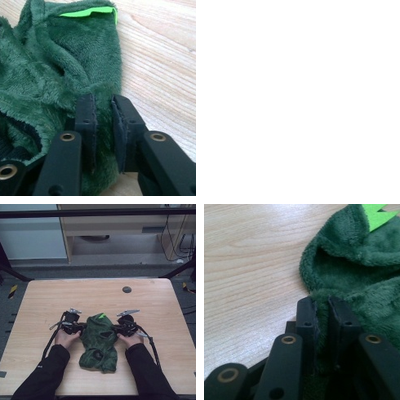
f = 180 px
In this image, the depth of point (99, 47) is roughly 101 millimeters.
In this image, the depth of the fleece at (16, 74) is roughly 106 millimeters.
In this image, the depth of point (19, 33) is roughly 144 millimeters.
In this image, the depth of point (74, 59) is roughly 98 millimeters.
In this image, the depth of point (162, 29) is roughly 144 millimeters.
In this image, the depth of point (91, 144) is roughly 73 millimeters.
